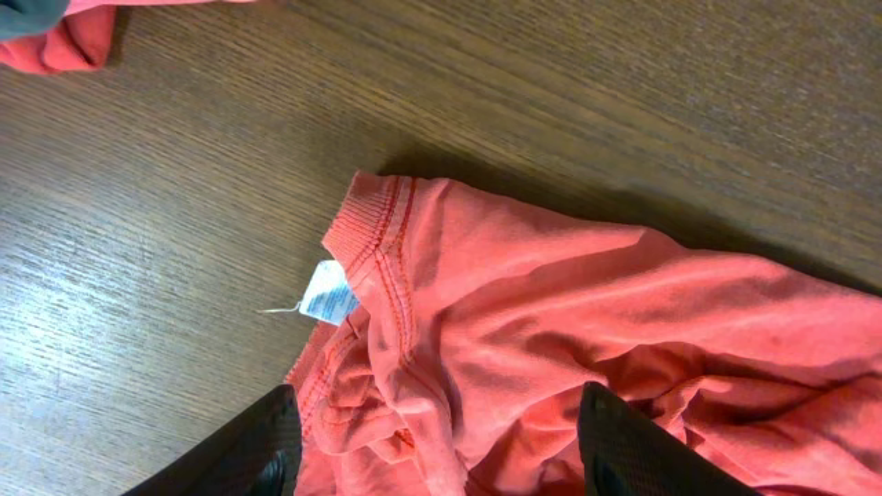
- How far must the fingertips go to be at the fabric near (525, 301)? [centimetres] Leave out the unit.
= 8.9
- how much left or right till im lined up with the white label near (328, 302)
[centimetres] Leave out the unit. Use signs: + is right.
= -4.8
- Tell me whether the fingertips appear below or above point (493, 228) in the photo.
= below
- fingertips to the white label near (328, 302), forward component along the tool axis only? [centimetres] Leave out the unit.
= 9.2
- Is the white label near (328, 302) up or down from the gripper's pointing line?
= down
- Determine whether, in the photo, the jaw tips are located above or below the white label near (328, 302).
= below
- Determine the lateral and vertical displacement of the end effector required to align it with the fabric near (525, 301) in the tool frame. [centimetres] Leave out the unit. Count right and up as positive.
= (3.4, -2.4)
